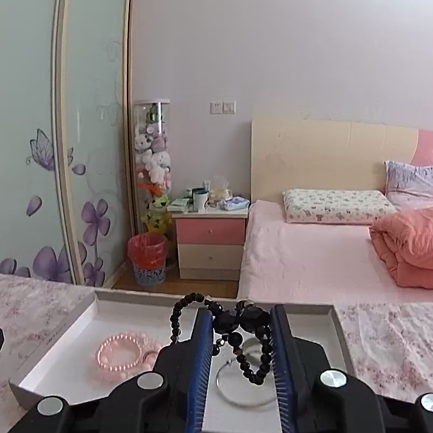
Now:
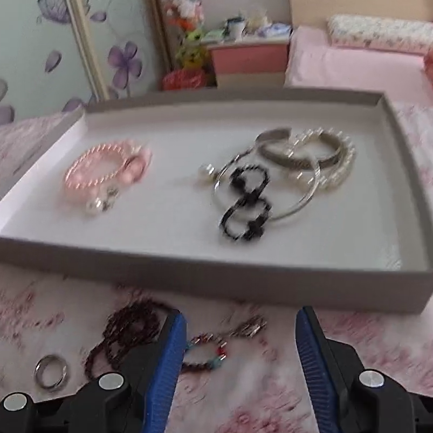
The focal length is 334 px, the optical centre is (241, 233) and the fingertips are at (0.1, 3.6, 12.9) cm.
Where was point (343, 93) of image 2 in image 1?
[301, 306]
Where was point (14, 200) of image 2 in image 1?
[44, 365]
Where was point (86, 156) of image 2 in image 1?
[108, 342]
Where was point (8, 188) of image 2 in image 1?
[40, 356]
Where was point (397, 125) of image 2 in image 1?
[342, 329]
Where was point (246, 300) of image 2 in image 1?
out of view
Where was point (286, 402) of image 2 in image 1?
out of view
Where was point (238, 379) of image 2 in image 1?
out of view
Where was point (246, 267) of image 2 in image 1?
out of view
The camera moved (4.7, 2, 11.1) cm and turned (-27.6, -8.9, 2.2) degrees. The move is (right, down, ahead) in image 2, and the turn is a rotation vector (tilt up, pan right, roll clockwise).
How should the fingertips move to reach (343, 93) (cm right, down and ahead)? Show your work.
Match in image 1: (301, 306)
Lens distortion: too large to triangulate
Depth ≈ 27.4 cm
Right of the camera ≈ 9.3 cm
Down from the camera ≈ -12.7 cm
From the fingertips = (right, down, depth) − fingertips = (9.3, -12.7, 27.4) − (0.1, 3.6, 12.9) = (9.2, -16.3, 14.5) cm
Is that point where the fingertips would close? no
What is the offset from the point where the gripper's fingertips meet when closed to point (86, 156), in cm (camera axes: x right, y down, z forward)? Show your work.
Match in image 1: (108, 342)
Lens distortion: significant, but it mostly cancels in the depth
Without the rotation = (108, 342) rotated by (27.6, 8.9, -2.2) degrees = (170, 179)
Parallax in x = 170 − 86 = 84 px
Pixels from centre = 170 − 241 = -71 px
Depth = (focal length × move right − pixels from centre × move ahead) ÷ parallax = (334 × 4.7 − (-71) × 11.1) ÷ 84 = (1569.8 − (-788.1)) ÷ 84 = 2357.9 ÷ 84 = 28.1 cm
Right of the camera ≈ -14.5 cm
Down from the camera ≈ -7.1 cm
From the fingertips = (right, down, depth) − fingertips = (-14.5, -7.1, 28.1) − (0.1, 3.6, 12.9) = (-14.6, -10.7, 15.2) cm
Is that point where the fingertips would close? no
